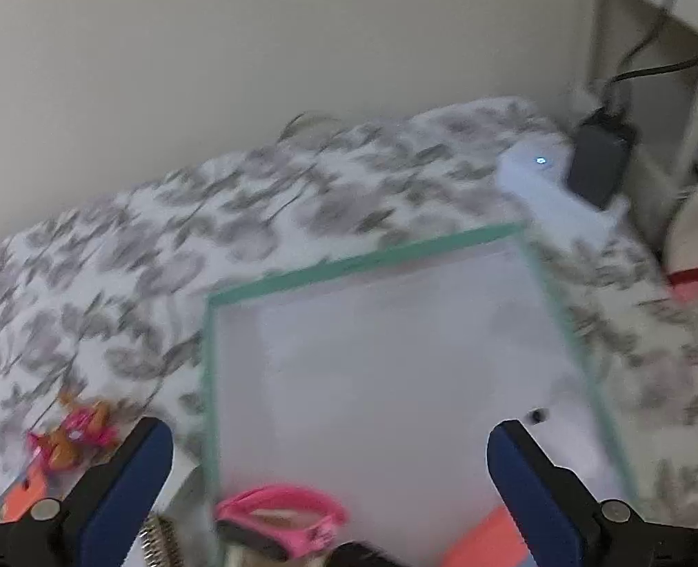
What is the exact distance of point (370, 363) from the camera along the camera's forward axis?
0.28 metres

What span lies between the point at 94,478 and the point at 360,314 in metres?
0.24

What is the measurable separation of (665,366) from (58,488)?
0.47 m

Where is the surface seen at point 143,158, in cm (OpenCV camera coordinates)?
(-24.4, -15.3, 45.3)

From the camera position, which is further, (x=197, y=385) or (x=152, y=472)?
(x=197, y=385)

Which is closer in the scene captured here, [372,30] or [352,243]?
[352,243]

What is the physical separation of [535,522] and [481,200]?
315 millimetres

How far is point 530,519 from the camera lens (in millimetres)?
78

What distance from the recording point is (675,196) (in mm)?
326

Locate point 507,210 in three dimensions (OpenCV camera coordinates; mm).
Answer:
(137, -63, 344)

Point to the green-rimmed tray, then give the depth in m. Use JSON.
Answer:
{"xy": [215, 408], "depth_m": 0.253}

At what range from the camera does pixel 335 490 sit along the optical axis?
0.23 metres

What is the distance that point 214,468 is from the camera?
22.8 centimetres

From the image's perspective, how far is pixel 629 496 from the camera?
0.588 ft

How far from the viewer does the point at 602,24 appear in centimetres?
38.9

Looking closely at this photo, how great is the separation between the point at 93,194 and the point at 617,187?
569 millimetres

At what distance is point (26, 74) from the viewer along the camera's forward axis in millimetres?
332

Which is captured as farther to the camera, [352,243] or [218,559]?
[352,243]
